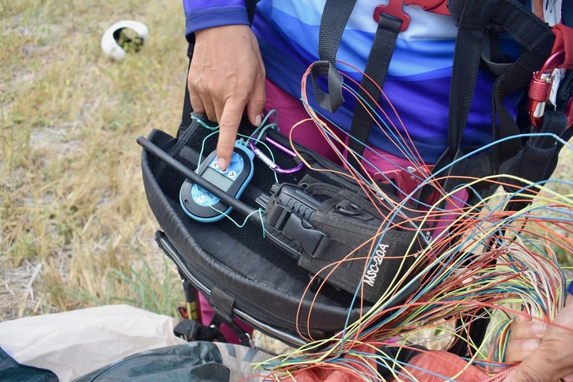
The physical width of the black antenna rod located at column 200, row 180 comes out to 0.010 m.
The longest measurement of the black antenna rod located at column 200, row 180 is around 0.187 m.
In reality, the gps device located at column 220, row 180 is 0.067 m wide.
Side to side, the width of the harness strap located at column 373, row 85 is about 0.025 m.
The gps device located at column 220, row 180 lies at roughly 1.022 m from the camera.
